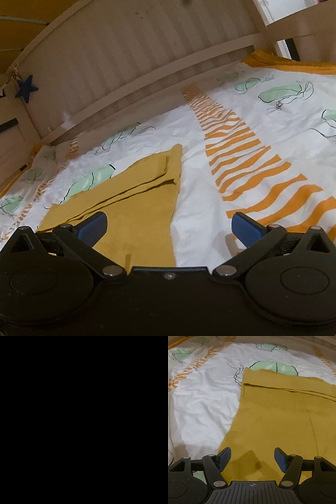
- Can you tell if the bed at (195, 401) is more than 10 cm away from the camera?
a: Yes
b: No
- a
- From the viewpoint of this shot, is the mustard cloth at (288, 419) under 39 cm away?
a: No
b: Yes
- b
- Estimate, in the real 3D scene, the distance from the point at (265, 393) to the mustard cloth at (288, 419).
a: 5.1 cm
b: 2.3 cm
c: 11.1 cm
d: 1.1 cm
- c
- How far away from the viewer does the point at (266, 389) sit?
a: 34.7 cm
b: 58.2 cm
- a
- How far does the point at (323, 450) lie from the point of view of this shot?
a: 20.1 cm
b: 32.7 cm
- a
